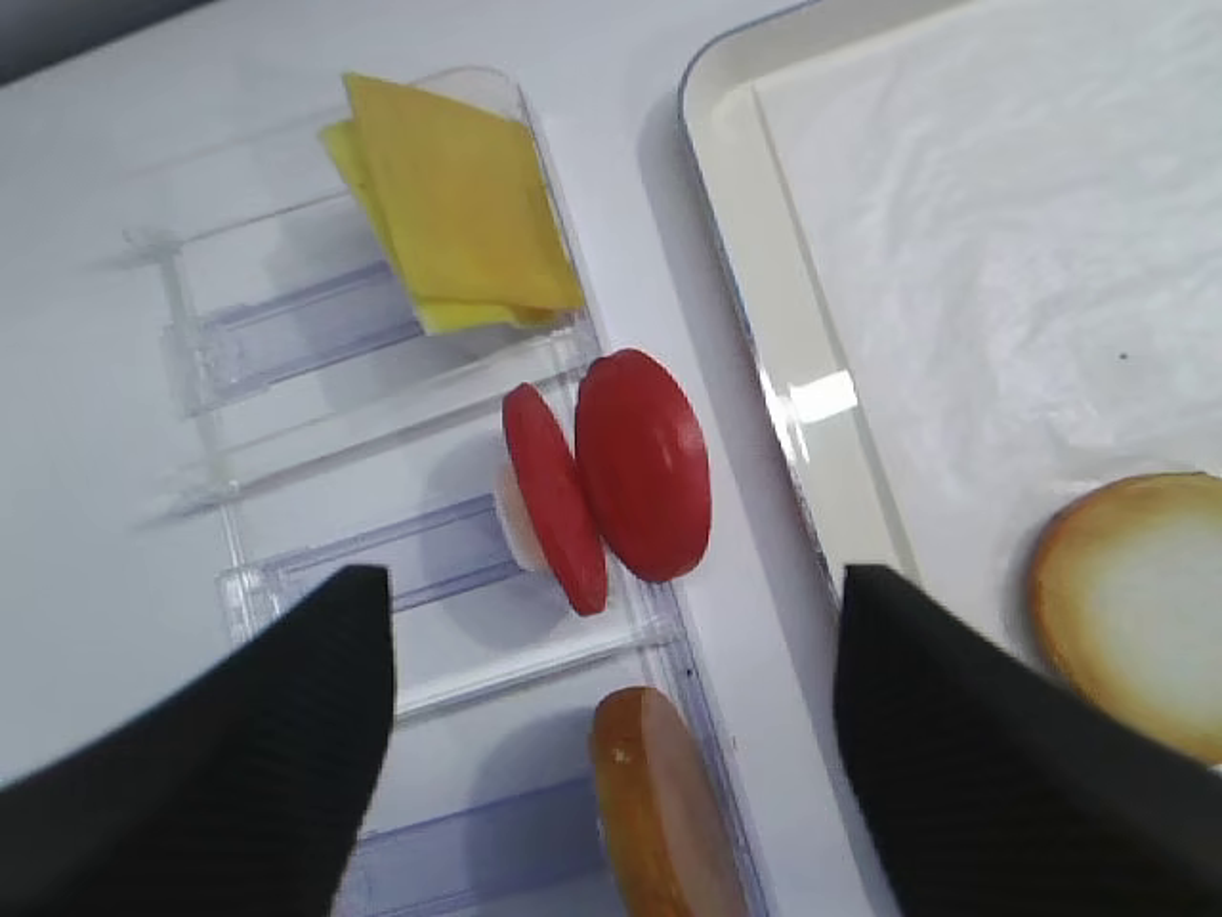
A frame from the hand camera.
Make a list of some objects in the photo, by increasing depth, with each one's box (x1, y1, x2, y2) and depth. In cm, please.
brown bread bun: [590, 688, 748, 917]; 26.8 cm
red tomato slice: [575, 350, 712, 583]; 31.5 cm
red tomato slice: [502, 384, 607, 615]; 31.8 cm
yellow cheese slice: [321, 120, 556, 332]; 32.1 cm
brown bread bun: [1027, 474, 1222, 764]; 32.5 cm
yellow cheese slice: [346, 75, 582, 313]; 33.8 cm
white tray: [682, 0, 1222, 663]; 36.0 cm

